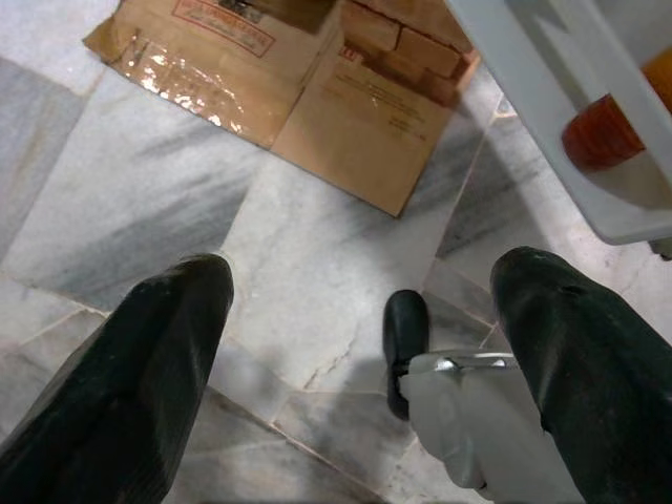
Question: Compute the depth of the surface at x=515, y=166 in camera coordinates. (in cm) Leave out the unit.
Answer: 68.6

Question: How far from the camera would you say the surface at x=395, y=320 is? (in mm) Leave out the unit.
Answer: 633

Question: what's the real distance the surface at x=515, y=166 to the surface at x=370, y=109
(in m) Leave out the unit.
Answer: 0.252

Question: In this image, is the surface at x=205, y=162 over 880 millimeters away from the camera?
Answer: no

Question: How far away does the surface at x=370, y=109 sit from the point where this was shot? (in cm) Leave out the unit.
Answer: 69.3

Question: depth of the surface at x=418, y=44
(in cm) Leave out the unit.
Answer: 59.4

